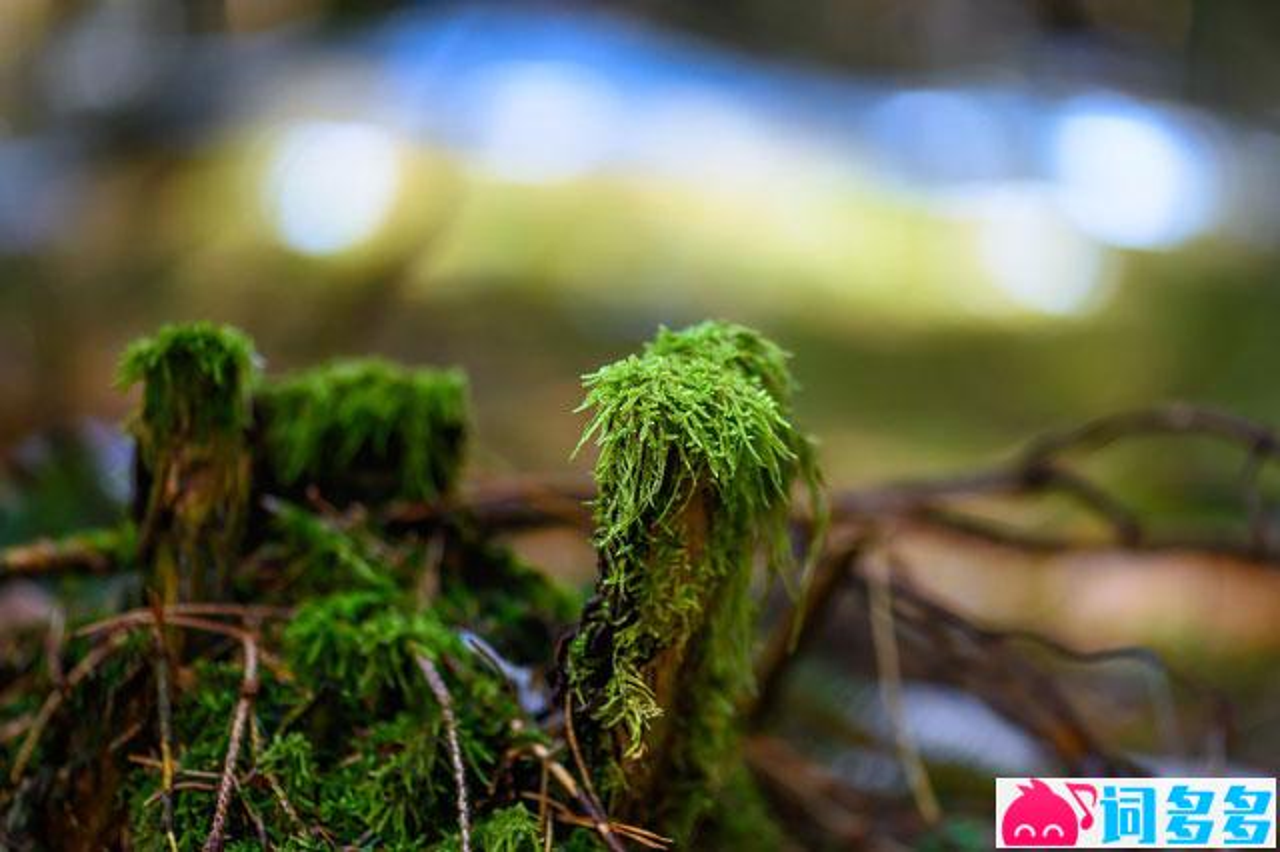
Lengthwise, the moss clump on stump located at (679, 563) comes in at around 9.8 centimeters.
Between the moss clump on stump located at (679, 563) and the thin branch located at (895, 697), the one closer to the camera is the moss clump on stump.
